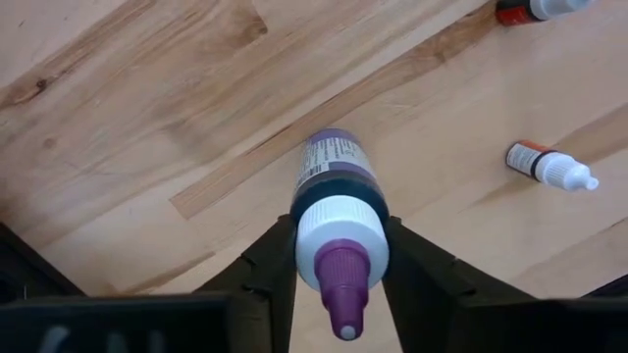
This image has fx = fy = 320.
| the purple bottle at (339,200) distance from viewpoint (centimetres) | 9.7 |
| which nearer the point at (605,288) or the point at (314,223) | point at (314,223) |
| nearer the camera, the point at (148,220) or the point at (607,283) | point at (148,220) |
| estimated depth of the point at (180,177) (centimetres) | 17.6 |
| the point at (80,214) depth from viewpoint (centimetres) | 17.8 |
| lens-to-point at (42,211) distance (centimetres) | 17.5 |
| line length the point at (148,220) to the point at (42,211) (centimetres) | 5.6 |
